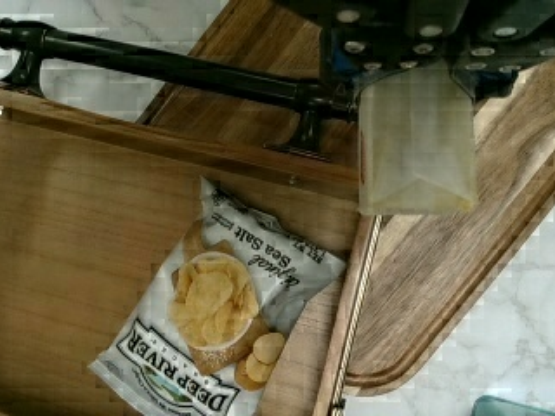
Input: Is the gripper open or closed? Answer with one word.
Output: Closed
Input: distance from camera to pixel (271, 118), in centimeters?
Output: 44 cm
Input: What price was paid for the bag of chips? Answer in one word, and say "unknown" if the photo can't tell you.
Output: Unknown
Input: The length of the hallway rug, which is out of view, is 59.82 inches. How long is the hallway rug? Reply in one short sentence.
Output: The hallway rug is 59.82 inches long.
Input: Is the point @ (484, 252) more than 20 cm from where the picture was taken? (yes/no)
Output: Yes
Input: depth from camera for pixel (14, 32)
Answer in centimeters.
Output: 43 cm
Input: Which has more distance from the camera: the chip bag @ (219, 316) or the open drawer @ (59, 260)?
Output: The open drawer
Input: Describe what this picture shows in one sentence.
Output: A robot gripper is above an open wooden drawer with a bag of Deep River sea salt chips inside, next to a wooden board on a marbled surface.
